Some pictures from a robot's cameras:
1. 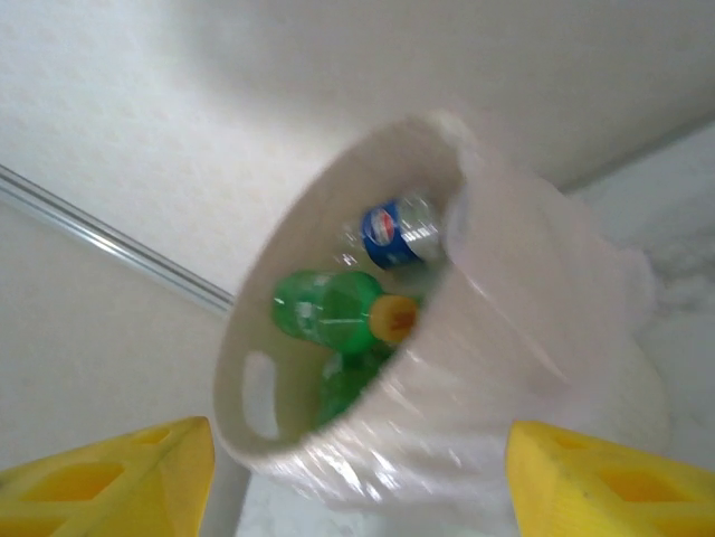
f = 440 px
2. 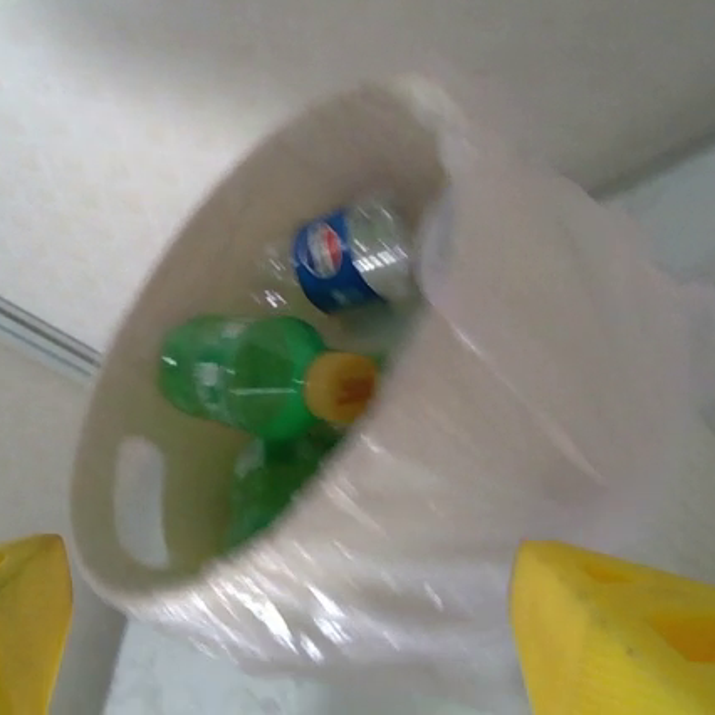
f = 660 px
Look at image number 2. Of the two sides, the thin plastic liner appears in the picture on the right.
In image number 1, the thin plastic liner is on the right.
